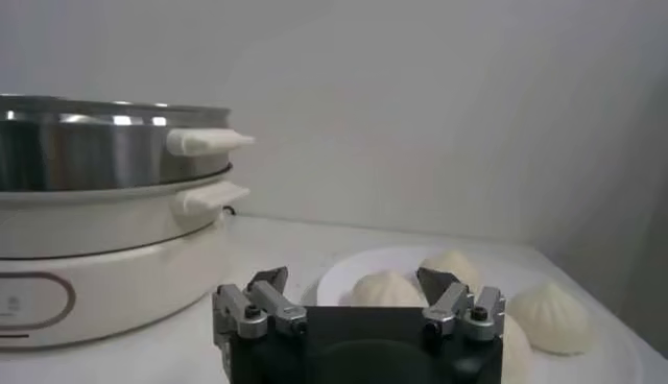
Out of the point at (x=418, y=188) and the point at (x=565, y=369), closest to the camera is the point at (x=565, y=369).
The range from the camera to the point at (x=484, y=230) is 66.8 cm.
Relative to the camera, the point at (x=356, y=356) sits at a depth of 12.9 cm.
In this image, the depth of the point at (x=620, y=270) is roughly 64.0 cm.
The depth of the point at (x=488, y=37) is 59.2 cm.
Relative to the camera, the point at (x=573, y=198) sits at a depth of 62.8 cm.
